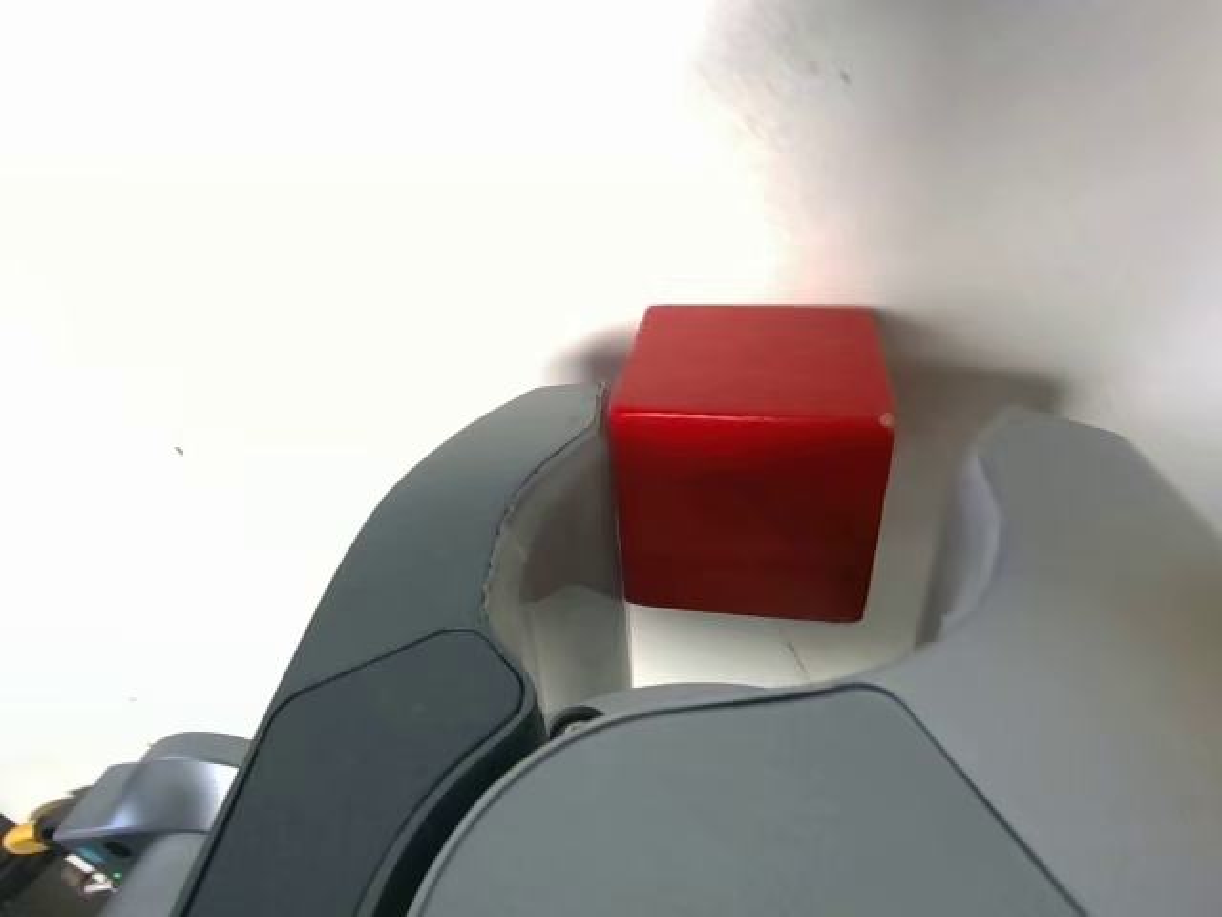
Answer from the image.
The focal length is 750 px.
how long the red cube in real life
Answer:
It's 0.053 meters long.
